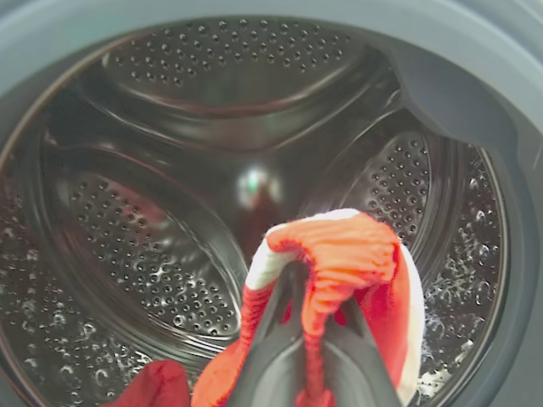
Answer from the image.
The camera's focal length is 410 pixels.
Operator: Estimate how far the surface at (x=26, y=351) lies from the surface at (x=514, y=333) in the physical scene. I need it in centimetres. Number only.
Robot: 27.2
Operator: How far away does the surface at (x=6, y=373) sit from the point where this was shot in centimetres? Number only.
Robot: 22.1
Operator: Can you tell how far the surface at (x=514, y=333) is from the camera in centimetres? Number only.
Robot: 20.9
Operator: How far is the surface at (x=453, y=390) from me, looking through this camera in centimetres? Number only.
Robot: 23.2
Operator: Tell me the distance from the viewpoint to the surface at (x=26, y=351). I need it in centimetres. Number only.
Robot: 23.5
